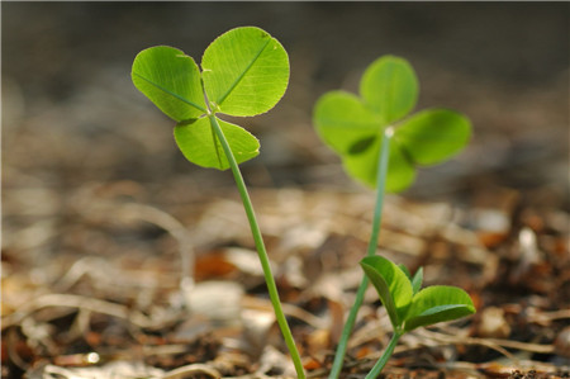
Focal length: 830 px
Is the surface at column 409, row 88 more remote from the camera than the surface at column 262, row 86?
Yes.
How far does the sunlit leaf seen at column 245, row 71 lie from the point of view of this shot?
~136 millimeters.
What's the z-distance of the surface at column 205, row 84 from the camera?
~136 millimeters.
